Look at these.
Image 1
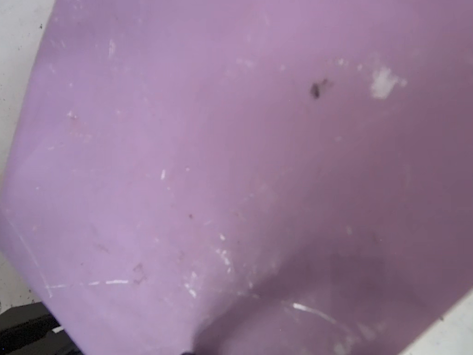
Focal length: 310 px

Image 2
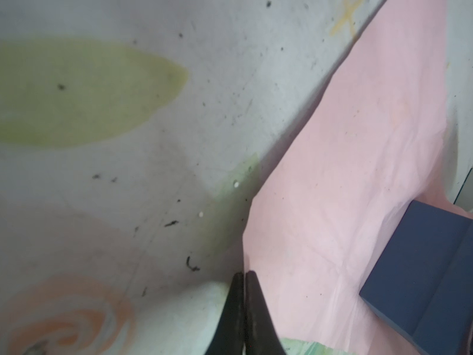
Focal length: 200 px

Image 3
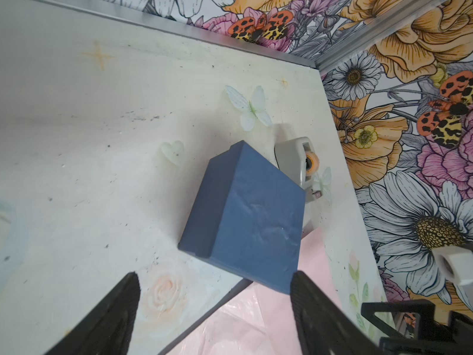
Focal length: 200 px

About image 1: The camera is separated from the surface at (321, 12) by 7.2 cm.
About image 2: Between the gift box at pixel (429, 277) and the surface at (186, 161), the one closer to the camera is the surface at (186, 161).
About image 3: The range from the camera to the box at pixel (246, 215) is 22.3 cm.
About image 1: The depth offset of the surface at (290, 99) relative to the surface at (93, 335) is -4.3 cm.
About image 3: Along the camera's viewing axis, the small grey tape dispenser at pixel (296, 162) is 37.4 cm out.
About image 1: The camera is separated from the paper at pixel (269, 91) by 7.4 cm.
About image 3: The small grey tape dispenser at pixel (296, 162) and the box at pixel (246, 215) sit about 19.0 cm from each other.
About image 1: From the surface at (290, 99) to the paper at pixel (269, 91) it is 0.5 cm.
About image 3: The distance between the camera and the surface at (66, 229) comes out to 17.5 cm.
